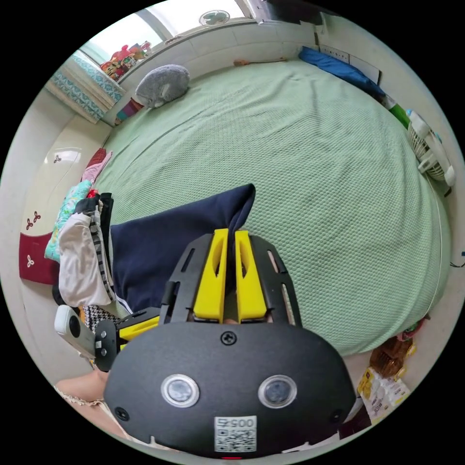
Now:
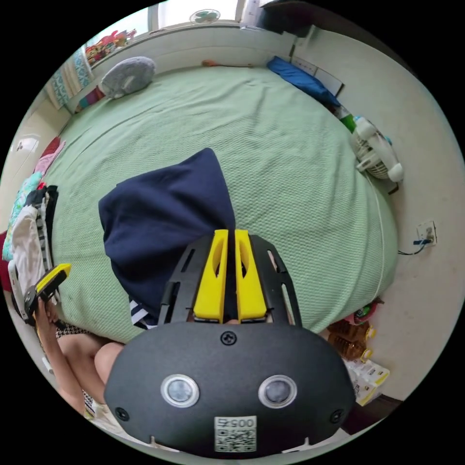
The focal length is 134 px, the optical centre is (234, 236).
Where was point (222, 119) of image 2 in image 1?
[283, 119]
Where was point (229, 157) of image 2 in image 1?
[304, 163]
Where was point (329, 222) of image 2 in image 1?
[402, 234]
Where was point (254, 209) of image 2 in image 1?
[337, 222]
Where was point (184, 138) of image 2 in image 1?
[250, 142]
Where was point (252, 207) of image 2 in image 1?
[334, 219]
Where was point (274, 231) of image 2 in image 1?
[355, 245]
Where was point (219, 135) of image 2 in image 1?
[287, 137]
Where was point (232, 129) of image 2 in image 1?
[298, 130]
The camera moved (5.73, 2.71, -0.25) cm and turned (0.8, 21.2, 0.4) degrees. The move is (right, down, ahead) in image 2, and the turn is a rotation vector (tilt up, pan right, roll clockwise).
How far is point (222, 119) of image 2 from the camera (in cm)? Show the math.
Match in image 1: (283, 119)
Lens distortion: too large to triangulate
Estimated depth ≈ 29.0 cm
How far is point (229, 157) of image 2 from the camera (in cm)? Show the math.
Match in image 1: (304, 163)
Lens distortion: too large to triangulate
Estimated depth ≈ 25.9 cm
